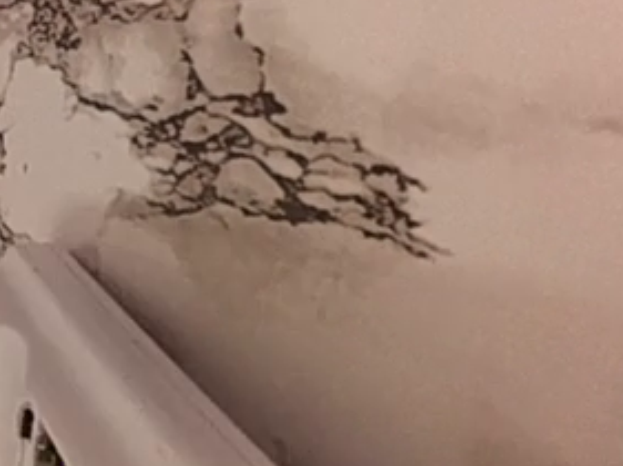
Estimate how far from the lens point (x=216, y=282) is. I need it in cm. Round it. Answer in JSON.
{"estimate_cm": 13}
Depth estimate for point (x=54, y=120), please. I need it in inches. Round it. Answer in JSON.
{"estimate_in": 7}
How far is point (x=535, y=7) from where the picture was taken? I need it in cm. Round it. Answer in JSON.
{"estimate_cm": 10}
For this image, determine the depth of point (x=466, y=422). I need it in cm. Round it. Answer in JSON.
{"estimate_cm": 10}
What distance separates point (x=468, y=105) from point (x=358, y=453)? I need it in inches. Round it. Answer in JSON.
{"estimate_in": 2}
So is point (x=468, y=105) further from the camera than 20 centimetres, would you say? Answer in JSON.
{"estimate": false}
